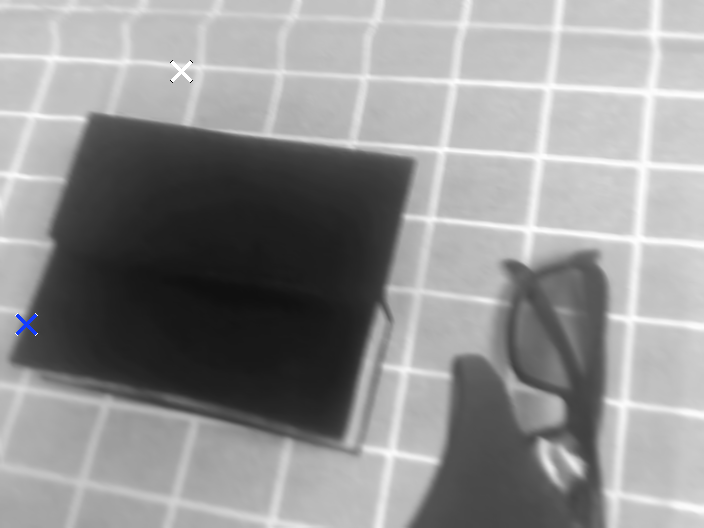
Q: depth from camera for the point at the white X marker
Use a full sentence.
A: The point at the white X marker is at a depth of 41.7 centimeters.
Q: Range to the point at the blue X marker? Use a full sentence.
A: The scene depth at the point at the blue X marker is 32.8 centimeters.
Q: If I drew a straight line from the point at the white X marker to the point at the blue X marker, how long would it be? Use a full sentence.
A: The direct distance between the point at the white X marker and the point at the blue X marker works out to 17.7 centimeters.
